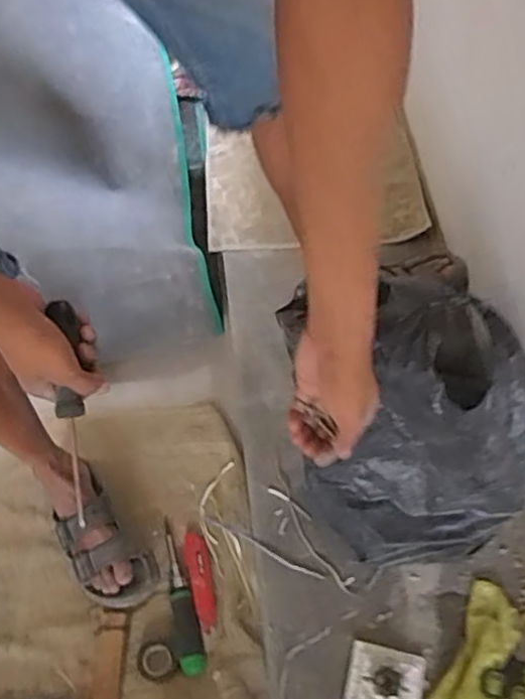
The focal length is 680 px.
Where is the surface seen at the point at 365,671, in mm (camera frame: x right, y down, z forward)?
(124, 398, 815)

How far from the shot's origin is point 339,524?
2.903 feet

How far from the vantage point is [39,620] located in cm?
93.7

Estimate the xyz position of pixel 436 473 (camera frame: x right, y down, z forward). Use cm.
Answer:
(21.0, 15.6, 83.7)

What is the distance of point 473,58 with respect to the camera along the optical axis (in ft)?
2.966

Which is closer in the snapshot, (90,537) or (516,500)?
(516,500)

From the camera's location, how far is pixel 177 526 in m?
1.013

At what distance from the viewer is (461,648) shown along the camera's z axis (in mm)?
840

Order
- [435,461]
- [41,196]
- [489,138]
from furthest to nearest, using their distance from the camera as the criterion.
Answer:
[41,196] > [489,138] > [435,461]

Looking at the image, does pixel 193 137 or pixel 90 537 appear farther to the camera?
pixel 193 137

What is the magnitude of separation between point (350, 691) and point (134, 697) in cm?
29.7

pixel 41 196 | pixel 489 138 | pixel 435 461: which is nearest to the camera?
pixel 435 461

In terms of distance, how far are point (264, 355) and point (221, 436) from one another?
0.484ft

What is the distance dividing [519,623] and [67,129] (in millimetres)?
1052

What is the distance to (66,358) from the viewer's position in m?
0.563

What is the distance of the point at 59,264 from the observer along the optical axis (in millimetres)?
1207

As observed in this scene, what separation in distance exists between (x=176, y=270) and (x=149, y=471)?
1.088ft

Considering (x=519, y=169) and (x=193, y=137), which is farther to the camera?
(x=193, y=137)

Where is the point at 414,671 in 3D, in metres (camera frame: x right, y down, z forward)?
(0.185, 0.398, 0.819)

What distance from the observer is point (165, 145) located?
1.222 meters

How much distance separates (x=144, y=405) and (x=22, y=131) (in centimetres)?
52.0

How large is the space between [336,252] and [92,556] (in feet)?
2.123

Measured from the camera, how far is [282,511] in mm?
945
